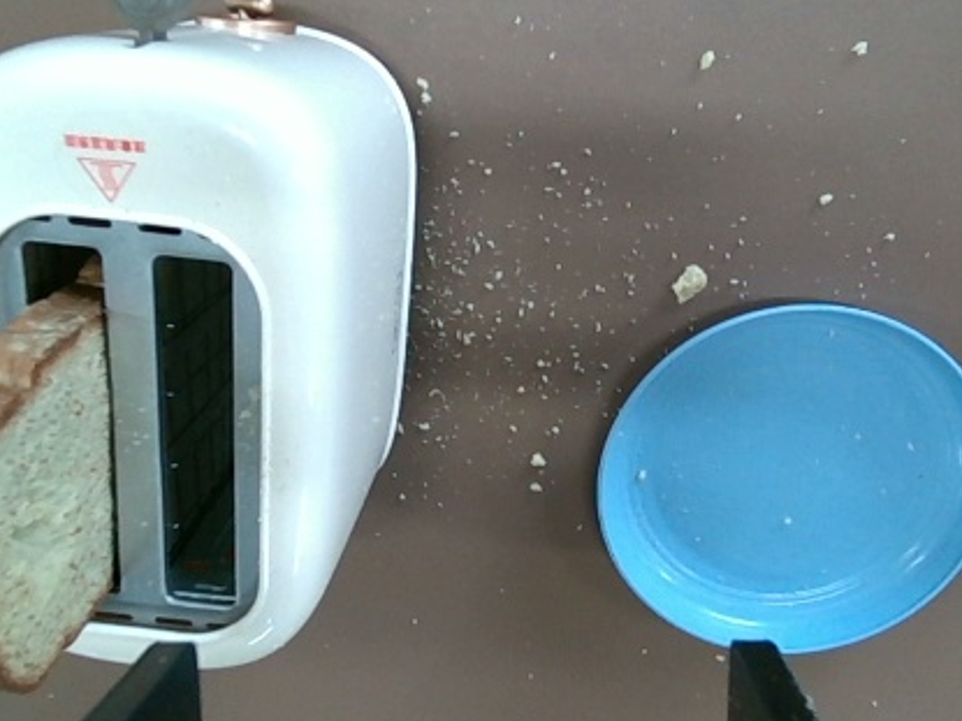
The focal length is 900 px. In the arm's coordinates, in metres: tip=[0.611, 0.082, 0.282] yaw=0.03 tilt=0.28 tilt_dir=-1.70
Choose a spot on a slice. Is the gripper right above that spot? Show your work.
Slice: pixel (10, 529)
Going straight down, the gripper lands at: (528, 238)
Error right in the picture ~ -0.137 m
Error up in the picture ~ -0.024 m
Picture right, in the arm's axes = (cos(yaw), sin(yaw)) = (cos(0.03), sin(0.03)) = (1.000, 0.030)
Picture up, in the arm's axes = (-sin(yaw), cos(yaw)) = (-0.030, 1.000)
Move = error right * picture right + error up * picture up = -0.137 * (1.000, 0.030) + (-0.024) * (-0.030, 1.000) = (-0.136, -0.028) m
Target = tip + move = (0.611, 0.082) + (-0.136, -0.028) = (0.475, 0.054) m
Length of the move = sqrt((-0.136)**2 + (-0.028)**2) = 0.139 m
Lined up (within 0.02 m)? 0.139 >= 0.02, so no
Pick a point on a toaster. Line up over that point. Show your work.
Toaster: pixel (226, 154)
Going straight down, the gripper lands at: (528, 238)
Error right in the picture ~ -0.082 m
Error up in the picture ~ 0.070 m
Picture right, in the arm's axes = (cos(yaw), sin(yaw)) = (cos(0.03), sin(0.03)) = (1.000, 0.030)
Picture up, in the arm's axes = (-sin(yaw), cos(yaw)) = (-0.030, 1.000)
Move = error right * picture right + error up * picture up = -0.082 * (1.000, 0.030) + 0.070 * (-0.030, 1.000) = (-0.084, 0.068) m
Target = tip + move = (0.611, 0.082) + (-0.084, 0.068) = (0.527, 0.150) m
Length of the move = sqrt((-0.084)**2 + 0.068**2) = 0.108 m
Lined up before moving (within 0.02 m)? 0.108 >= 0.02, so no
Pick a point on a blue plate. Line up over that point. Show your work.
Blue plate: pixel (798, 471)
Going straight down, the gripper lands at: (528, 238)
Error right in the picture ~ 0.138 m
Error up in the picture ~ -0.124 m
Picture right, in the arm's axes = (cos(yaw), sin(yaw)) = (cos(0.03), sin(0.03)) = (1.000, 0.030)
Picture up, in the arm's axes = (-sin(yaw), cos(yaw)) = (-0.030, 1.000)
Move = error right * picture right + error up * picture up = 0.138 * (1.000, 0.030) + (-0.124) * (-0.030, 1.000) = (0.142, -0.120) m
Target = tip + move = (0.611, 0.082) + (0.142, -0.120) = (0.753, -0.038) m
Length of the move = sqrt(0.142**2 + (-0.120)**2) = 0.186 m
Lined up before moving (within 0.02 m)? 0.186 >= 0.02, so no
